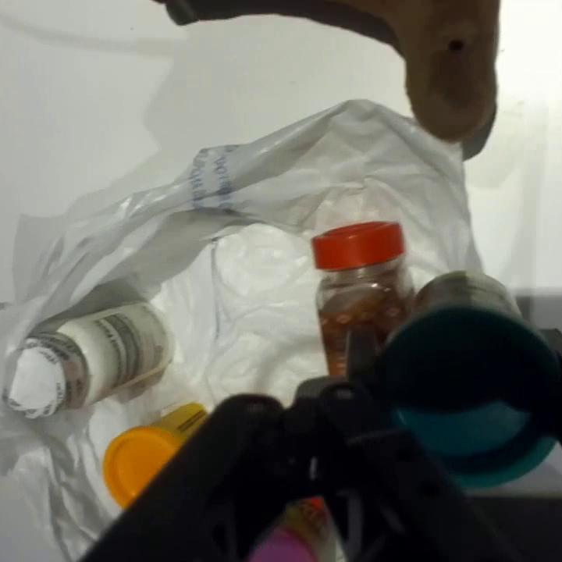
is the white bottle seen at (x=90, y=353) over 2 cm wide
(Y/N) Y
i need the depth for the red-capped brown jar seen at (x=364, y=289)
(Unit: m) 0.261 m
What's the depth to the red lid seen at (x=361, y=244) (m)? 0.258 m
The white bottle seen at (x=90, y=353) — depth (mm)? 278 mm
